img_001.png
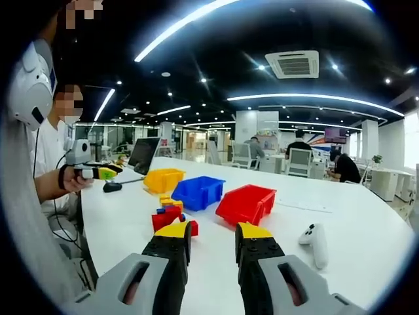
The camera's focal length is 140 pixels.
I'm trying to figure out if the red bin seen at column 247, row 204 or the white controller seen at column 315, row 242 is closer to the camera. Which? The white controller
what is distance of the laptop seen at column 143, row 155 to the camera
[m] Around 0.827 meters
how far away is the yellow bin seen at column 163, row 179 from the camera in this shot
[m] Around 0.556 meters
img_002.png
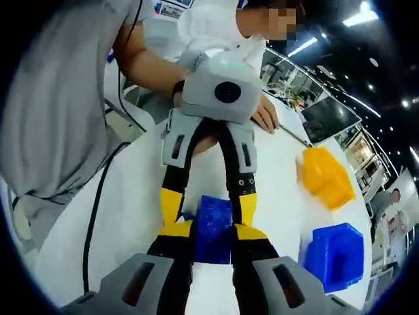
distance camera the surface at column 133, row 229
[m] Around 0.113 meters
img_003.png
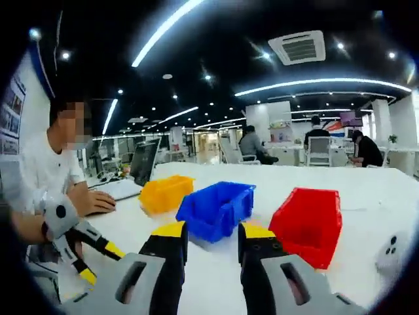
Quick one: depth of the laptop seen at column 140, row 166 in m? Around 0.705 meters
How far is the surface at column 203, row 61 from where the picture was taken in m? Around 2.390 meters
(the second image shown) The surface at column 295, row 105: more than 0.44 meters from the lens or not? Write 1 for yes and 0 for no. 1
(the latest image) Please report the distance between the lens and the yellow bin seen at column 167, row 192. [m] Around 0.383 meters
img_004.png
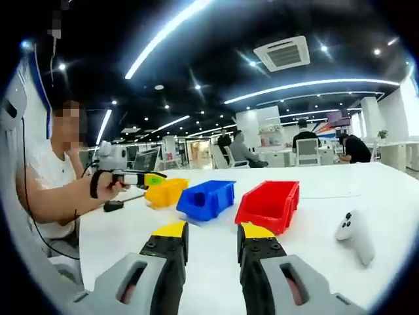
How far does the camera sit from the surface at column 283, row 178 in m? Around 0.651 meters
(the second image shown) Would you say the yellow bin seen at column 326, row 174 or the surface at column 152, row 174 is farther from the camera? The yellow bin seen at column 326, row 174
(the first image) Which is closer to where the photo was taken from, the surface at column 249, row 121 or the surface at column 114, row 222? The surface at column 114, row 222
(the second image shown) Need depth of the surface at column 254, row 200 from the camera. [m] Around 0.130 meters
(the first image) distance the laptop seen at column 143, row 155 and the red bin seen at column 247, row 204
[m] Around 0.705 meters
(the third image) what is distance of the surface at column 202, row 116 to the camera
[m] Around 5.411 meters
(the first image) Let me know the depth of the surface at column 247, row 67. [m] Around 2.443 meters
